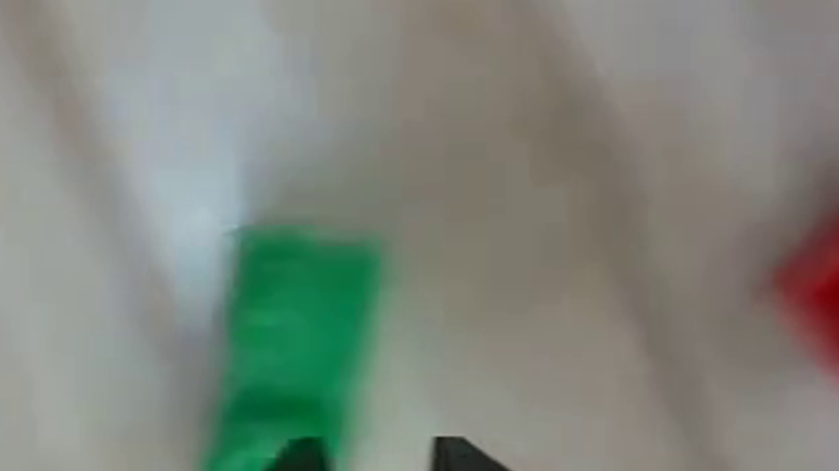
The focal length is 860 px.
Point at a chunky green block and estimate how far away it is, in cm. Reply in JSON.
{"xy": [308, 276], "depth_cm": 18.1}
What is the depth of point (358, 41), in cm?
18.8
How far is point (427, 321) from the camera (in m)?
0.20
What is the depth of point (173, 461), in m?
0.22
